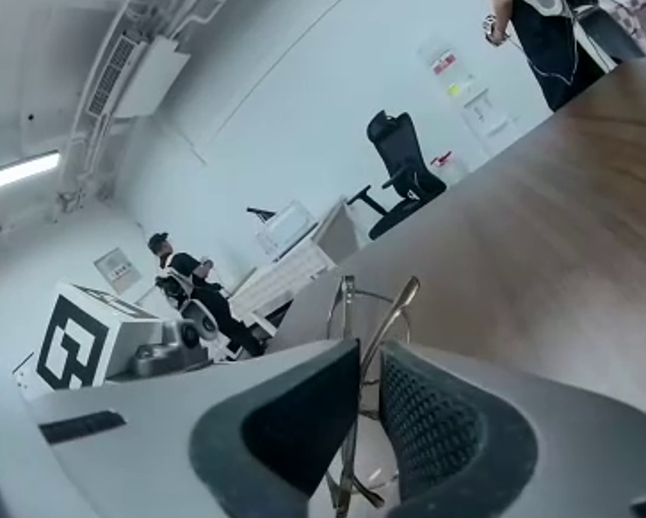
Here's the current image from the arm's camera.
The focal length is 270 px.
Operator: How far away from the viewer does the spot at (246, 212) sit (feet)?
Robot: 9.6 feet
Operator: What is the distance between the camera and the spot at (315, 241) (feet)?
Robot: 5.9 feet
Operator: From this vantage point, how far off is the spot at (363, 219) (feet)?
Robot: 8.3 feet
